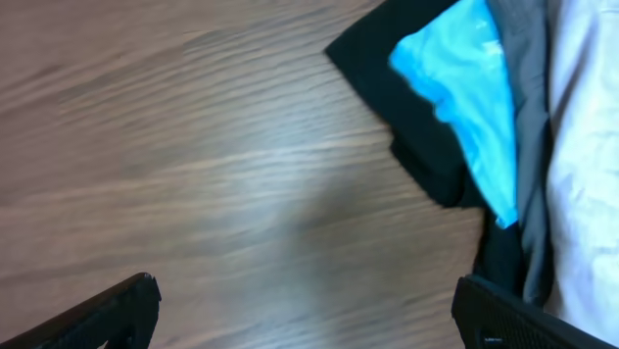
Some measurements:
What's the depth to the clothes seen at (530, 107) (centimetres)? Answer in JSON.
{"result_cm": 25.8}
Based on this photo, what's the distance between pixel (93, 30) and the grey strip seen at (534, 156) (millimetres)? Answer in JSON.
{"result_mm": 412}
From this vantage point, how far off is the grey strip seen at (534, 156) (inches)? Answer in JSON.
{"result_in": 10.2}
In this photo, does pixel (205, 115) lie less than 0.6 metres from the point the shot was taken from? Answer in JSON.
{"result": true}
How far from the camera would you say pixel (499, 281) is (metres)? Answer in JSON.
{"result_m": 0.290}
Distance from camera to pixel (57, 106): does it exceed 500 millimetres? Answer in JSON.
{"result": false}
